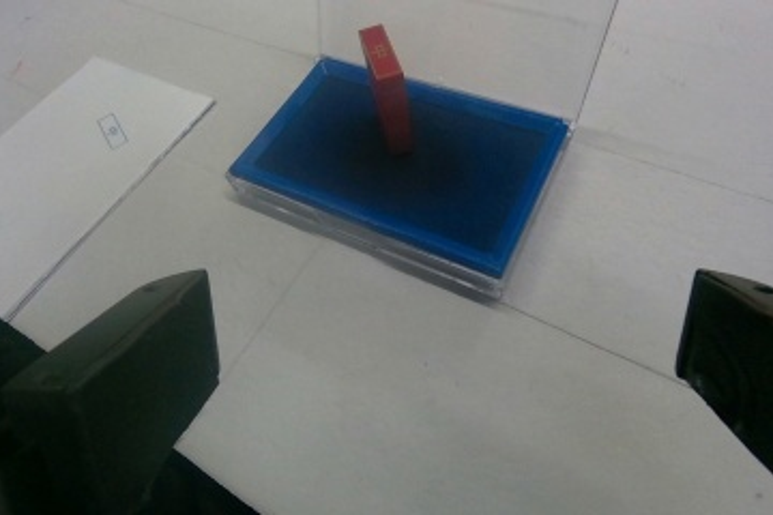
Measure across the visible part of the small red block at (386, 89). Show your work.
True span ≈ 1.3 cm
Edges: (372, 93), (405, 85)
Apparent span = √((405 - 372)² + (93 - 85)²) = 34 px
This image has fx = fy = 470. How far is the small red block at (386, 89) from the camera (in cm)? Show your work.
Depth = focal length · true span / apparent span = 470 · 1.3 / 34 = 18.0 cm
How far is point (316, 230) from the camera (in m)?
0.212
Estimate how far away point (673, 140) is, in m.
0.215
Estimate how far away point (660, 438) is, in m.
0.156
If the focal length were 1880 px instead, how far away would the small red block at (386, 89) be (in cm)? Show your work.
Depth = focal length · true span / apparent span = 1880 · 1.3 / 34 = 71.9 cm
